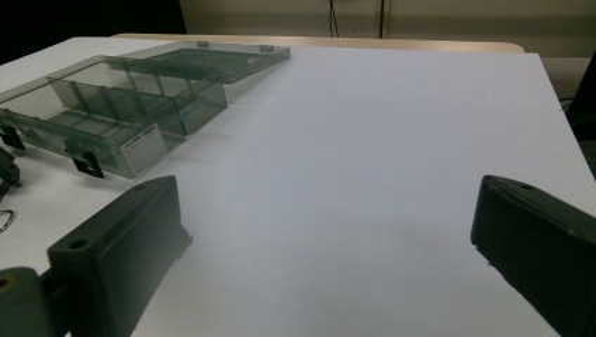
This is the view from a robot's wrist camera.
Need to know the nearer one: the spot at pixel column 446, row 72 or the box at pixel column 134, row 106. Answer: the box at pixel column 134, row 106
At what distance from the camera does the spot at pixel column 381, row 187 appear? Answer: 20.7 cm
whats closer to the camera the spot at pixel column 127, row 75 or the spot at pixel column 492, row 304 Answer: the spot at pixel column 492, row 304
